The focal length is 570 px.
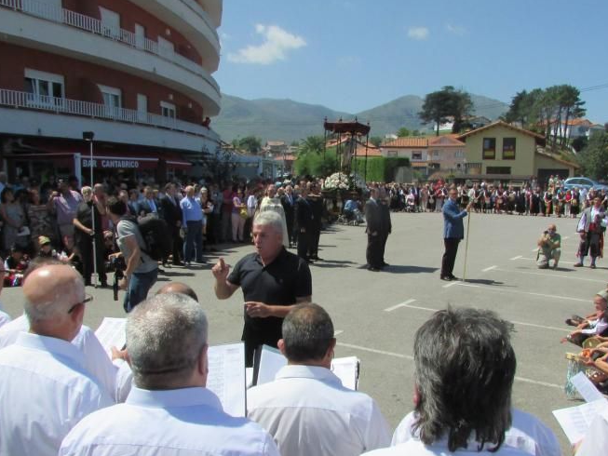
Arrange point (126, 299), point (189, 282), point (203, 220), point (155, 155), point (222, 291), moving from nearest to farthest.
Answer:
point (222, 291) < point (126, 299) < point (189, 282) < point (203, 220) < point (155, 155)

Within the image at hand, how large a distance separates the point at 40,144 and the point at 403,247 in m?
13.3

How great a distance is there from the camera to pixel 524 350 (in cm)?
722

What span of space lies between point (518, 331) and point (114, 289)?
594cm

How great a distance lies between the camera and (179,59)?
28.7 meters

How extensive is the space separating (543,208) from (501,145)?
107 feet

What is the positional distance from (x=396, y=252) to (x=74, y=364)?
1398 centimetres

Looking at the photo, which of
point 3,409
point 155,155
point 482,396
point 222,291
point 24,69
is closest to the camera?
point 482,396

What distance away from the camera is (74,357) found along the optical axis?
7.66 feet

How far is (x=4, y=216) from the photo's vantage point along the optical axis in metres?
11.6

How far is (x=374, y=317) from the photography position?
28.6 feet

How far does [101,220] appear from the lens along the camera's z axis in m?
10.7

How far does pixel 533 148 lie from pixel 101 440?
218 ft

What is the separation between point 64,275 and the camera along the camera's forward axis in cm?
249

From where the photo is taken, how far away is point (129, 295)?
6385 mm

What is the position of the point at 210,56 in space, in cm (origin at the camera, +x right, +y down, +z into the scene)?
(-600, -1112, 3803)

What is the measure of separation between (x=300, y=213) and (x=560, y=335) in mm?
6712

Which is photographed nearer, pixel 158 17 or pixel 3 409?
pixel 3 409

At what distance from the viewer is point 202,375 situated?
1854 millimetres

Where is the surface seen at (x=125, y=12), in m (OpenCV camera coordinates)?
(-7.60, -9.17, 25.34)

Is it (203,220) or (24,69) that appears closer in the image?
(203,220)

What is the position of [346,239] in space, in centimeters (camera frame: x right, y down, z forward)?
(142, 39, 1860)

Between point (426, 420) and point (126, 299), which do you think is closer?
point (426, 420)
